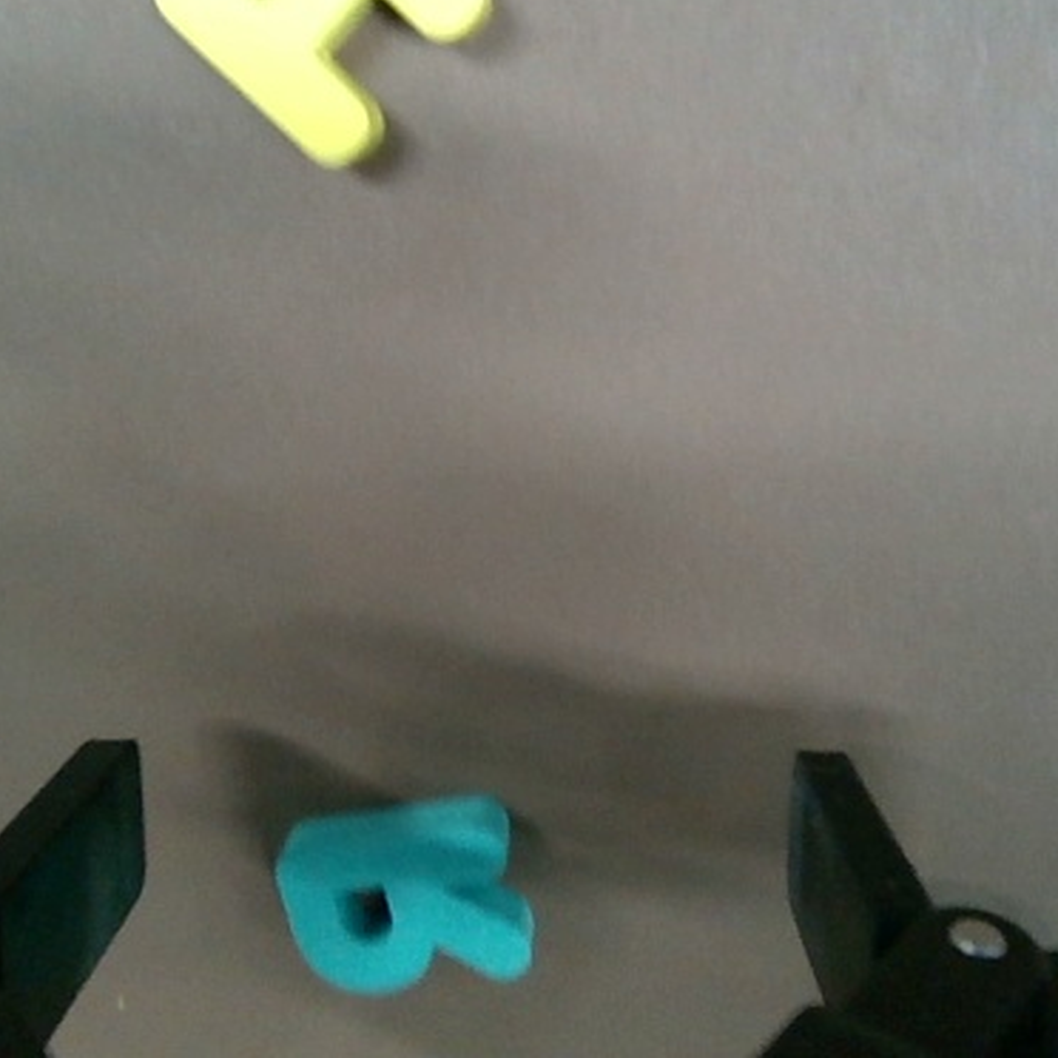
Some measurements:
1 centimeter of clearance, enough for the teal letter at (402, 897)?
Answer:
no
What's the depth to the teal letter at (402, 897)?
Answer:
From the viewpoint of this photo, the teal letter at (402, 897) is 6.1 inches away.
